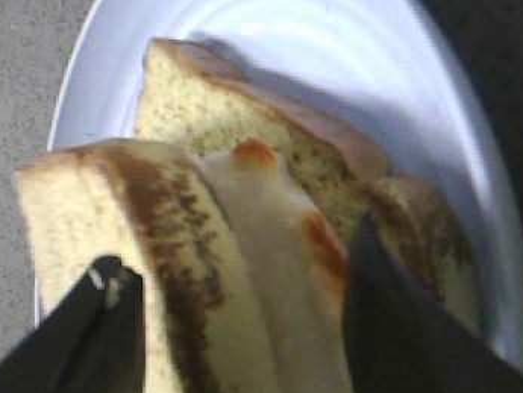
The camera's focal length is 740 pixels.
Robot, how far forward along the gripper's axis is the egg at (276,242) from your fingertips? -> Approximately 36 millimeters.
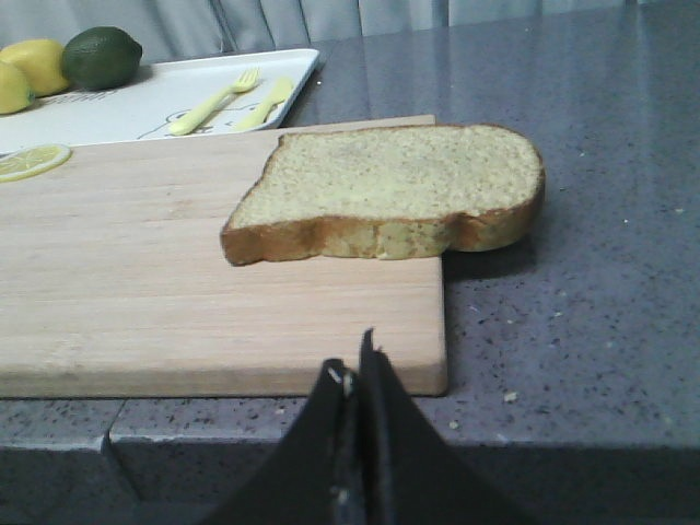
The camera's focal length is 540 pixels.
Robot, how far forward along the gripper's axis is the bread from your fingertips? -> Approximately 150 millimeters.
